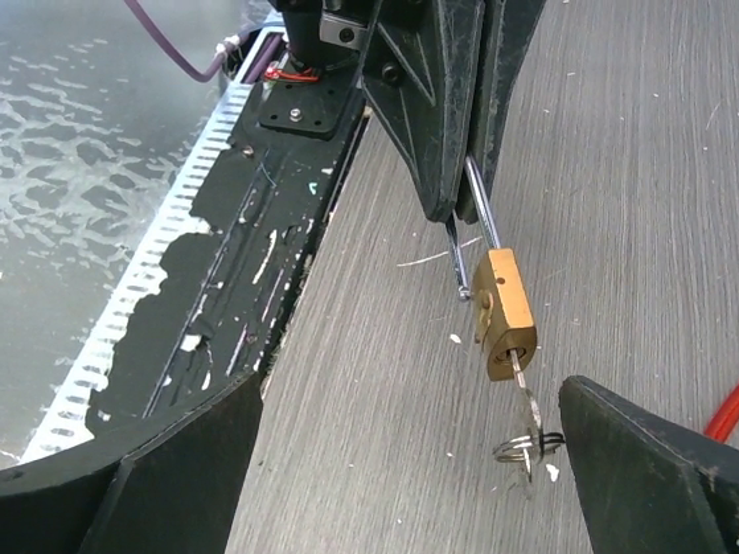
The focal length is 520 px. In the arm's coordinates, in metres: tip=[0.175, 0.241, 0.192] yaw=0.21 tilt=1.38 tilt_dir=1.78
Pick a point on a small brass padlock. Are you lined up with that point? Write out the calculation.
Small brass padlock: pixel (505, 315)
Going straight down, the gripper lands at: (408, 501)
Gap right in the image ≈ 0.024 m
Gap up in the image ≈ 0.008 m
Image right, in the arm's axes = (cos(yaw), sin(yaw)) = (cos(0.21), sin(0.21)) = (0.978, 0.208)
Image up, in the arm's axes = (-sin(yaw), cos(yaw)) = (-0.208, 0.978)
Move = gap right * image right + gap up * image up = 0.024 * (0.978, 0.208) + 0.008 * (-0.208, 0.978) = (0.022, 0.013) m
Goal = tip + move = (0.175, 0.241) + (0.022, 0.013) = (0.197, 0.254) m
Distance to move = sqrt(0.022^2 + 0.013^2) = 0.026 m
Lined up (within 0.02 m)? 0.026 >= 0.02, so no
